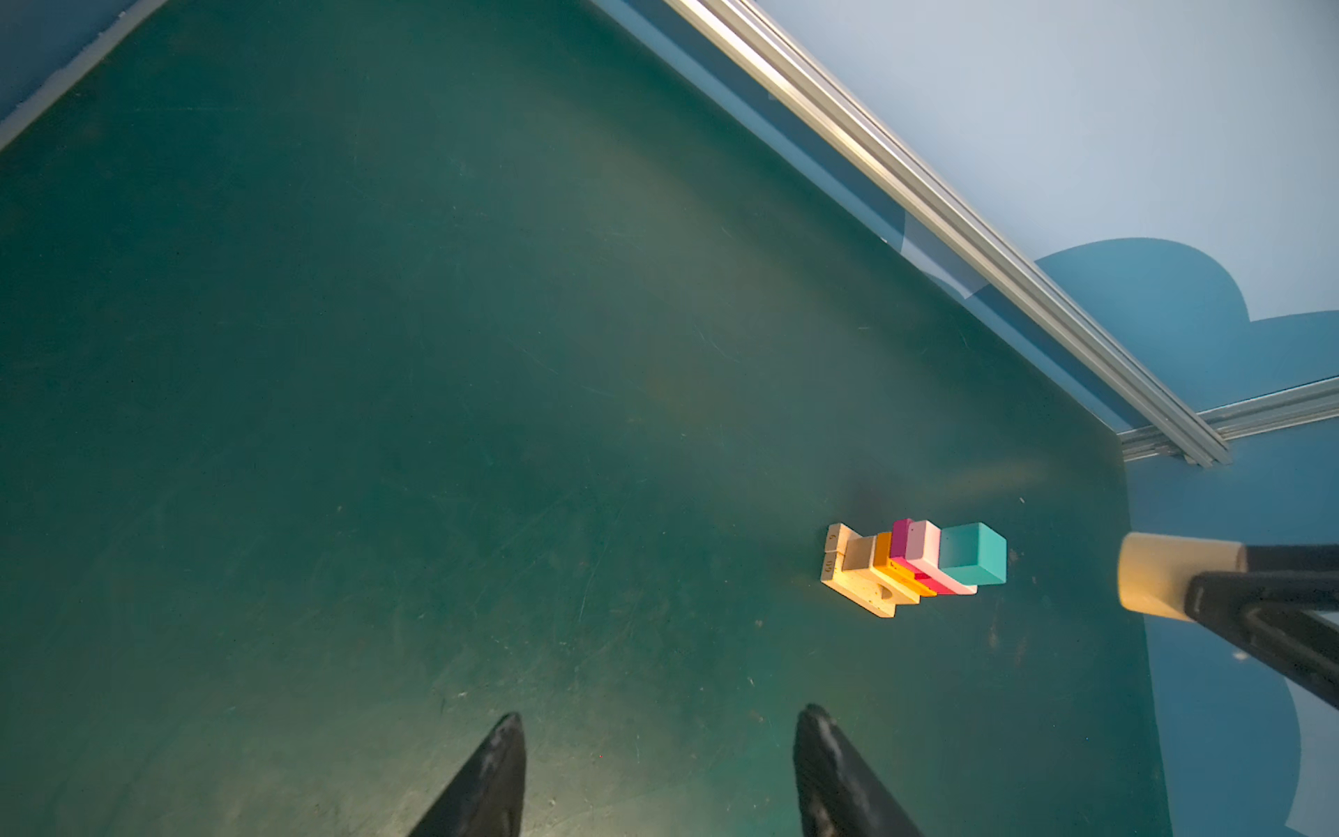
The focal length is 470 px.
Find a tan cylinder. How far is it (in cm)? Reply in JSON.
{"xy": [1160, 559], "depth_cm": 17.7}
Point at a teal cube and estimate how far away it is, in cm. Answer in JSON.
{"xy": [973, 550], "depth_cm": 30.9}
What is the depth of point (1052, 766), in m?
0.477
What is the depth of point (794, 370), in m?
0.439
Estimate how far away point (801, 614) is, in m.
0.378
